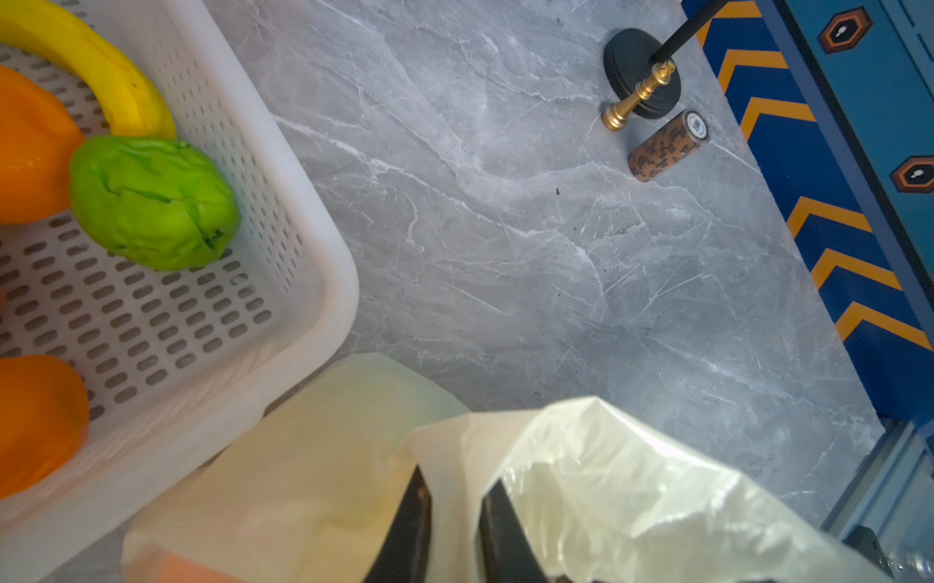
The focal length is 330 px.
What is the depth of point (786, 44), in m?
0.477
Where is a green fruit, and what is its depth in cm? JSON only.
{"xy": [152, 202], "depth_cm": 16.0}
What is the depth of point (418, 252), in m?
0.279
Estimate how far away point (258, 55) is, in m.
0.267
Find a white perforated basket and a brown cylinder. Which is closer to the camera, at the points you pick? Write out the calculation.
White perforated basket: pixel (312, 282), depth ≈ 16.3 cm
Brown cylinder: pixel (667, 146), depth ≈ 34.7 cm
Depths: 16.3 < 34.7
Closer to the camera: white perforated basket
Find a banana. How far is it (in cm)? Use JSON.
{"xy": [100, 76], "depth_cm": 19.2}
